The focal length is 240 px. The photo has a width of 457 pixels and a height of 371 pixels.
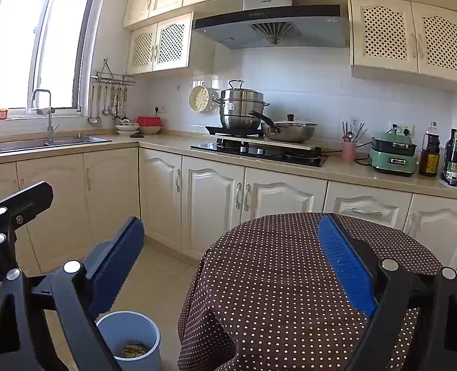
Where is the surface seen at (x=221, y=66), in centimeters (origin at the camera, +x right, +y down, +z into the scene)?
(-6.5, -97.0, 177.0)

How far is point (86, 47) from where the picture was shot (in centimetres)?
160.5

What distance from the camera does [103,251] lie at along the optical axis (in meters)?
0.089

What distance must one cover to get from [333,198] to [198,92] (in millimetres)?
1439

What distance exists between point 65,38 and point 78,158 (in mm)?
1327

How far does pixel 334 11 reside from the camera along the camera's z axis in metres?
0.810

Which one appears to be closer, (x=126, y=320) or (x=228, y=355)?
(x=228, y=355)

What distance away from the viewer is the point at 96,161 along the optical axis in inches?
50.23

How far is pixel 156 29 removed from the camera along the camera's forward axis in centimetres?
164.2

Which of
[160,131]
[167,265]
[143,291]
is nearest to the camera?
[143,291]

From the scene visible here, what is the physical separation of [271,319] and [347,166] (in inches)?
38.26

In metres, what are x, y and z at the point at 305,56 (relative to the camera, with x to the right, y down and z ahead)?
(0.541, -0.886, 1.409)

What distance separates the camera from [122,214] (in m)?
1.530

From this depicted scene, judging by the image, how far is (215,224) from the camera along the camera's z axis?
1.345 m

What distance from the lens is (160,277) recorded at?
1415 millimetres

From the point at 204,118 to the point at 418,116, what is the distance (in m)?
1.661

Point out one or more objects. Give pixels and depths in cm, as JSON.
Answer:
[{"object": "brown polka-dot cloth", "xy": [291, 284], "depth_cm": 40.0}]

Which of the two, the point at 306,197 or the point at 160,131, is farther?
the point at 160,131
